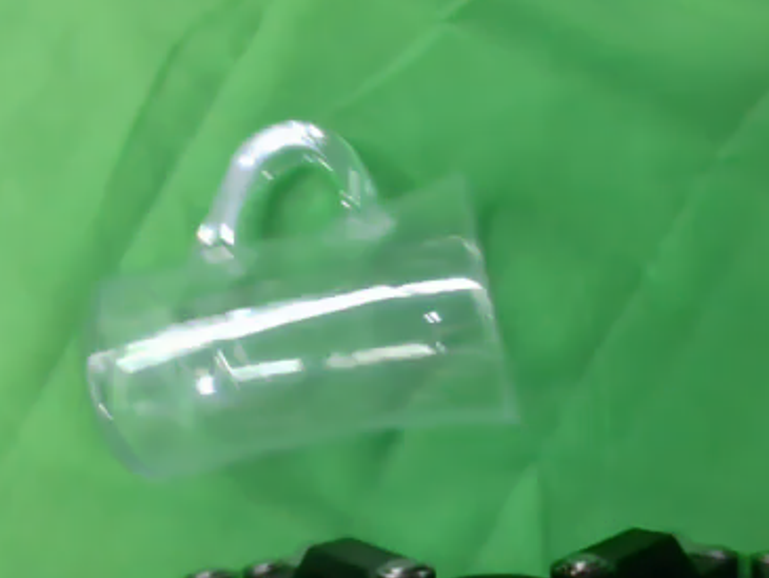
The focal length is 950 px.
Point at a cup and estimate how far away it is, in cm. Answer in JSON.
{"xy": [304, 340], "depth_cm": 35.1}
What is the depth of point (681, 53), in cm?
37.0
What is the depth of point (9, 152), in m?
0.34
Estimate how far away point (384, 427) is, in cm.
37.0
